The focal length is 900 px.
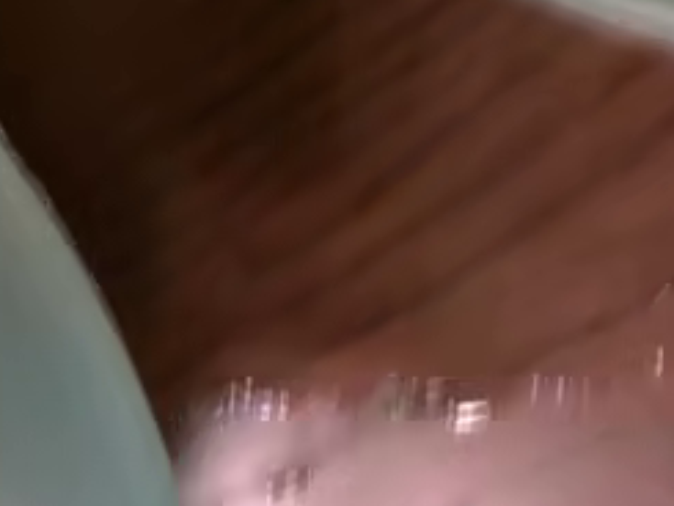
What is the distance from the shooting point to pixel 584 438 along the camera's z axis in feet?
0.438

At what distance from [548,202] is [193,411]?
0.184 feet

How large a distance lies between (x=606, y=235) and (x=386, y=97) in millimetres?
35

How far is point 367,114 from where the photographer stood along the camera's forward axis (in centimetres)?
12.0

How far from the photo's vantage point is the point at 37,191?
116mm

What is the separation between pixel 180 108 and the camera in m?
0.117

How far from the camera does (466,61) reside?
0.120 metres

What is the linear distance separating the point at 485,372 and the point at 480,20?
0.155ft

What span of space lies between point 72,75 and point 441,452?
0.242 ft

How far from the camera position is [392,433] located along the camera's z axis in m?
0.130

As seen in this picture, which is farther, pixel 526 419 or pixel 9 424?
pixel 526 419

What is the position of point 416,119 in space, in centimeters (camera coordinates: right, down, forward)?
(1.0, -1.7, 12.1)

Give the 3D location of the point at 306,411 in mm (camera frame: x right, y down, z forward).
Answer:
(-5, 23, 128)

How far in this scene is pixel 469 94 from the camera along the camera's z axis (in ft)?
0.397

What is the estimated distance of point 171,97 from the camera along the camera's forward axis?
0.383 ft

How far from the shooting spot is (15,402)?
0.350ft

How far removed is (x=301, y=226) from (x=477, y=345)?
0.097 ft

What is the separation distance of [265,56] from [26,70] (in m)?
0.031

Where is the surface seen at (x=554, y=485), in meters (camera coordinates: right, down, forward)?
(0.031, 0.034, 0.135)
